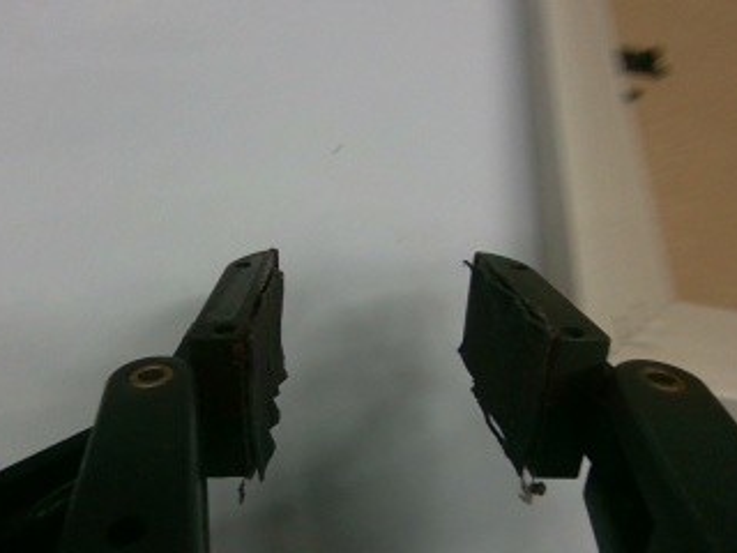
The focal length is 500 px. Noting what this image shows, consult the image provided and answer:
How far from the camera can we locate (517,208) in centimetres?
15.6

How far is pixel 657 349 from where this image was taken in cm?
13.4

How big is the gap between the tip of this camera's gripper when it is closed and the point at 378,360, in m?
0.02

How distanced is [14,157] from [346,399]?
124 mm

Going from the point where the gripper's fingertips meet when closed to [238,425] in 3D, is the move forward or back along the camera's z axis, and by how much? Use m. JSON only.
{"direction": "back", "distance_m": 0.039}

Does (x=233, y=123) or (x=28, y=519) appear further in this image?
(x=233, y=123)

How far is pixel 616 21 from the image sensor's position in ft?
0.67

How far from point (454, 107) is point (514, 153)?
0.03 m

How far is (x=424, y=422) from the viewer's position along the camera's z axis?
0.12 metres

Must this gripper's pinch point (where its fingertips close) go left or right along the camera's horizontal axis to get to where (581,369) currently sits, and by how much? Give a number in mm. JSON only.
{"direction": "right", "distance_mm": 30}

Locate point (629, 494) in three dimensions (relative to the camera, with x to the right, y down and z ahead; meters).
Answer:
(0.031, 0.026, 0.063)

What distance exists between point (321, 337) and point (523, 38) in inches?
5.89

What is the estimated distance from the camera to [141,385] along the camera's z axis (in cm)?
6.6

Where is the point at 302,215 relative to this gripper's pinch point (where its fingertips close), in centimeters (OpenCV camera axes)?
(-2.0, -2.5, 3.2)

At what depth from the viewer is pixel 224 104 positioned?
6.50 inches

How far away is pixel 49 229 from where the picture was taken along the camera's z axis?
0.437ft

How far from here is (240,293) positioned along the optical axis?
0.275 feet

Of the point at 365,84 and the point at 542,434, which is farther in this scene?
the point at 365,84

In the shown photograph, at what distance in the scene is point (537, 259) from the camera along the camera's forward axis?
14.7 cm

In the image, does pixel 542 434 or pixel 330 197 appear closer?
pixel 542 434

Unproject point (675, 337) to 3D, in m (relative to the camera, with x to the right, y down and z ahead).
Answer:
(0.080, 0.016, 0.137)

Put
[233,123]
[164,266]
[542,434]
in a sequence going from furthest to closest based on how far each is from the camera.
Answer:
[233,123]
[164,266]
[542,434]

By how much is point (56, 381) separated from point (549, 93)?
17.8 cm

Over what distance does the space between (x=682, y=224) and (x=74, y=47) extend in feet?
0.70

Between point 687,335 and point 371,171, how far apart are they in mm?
98

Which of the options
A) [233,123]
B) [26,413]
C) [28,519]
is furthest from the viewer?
[233,123]

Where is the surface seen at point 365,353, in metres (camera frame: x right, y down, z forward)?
(-0.001, 0.019, 0.126)
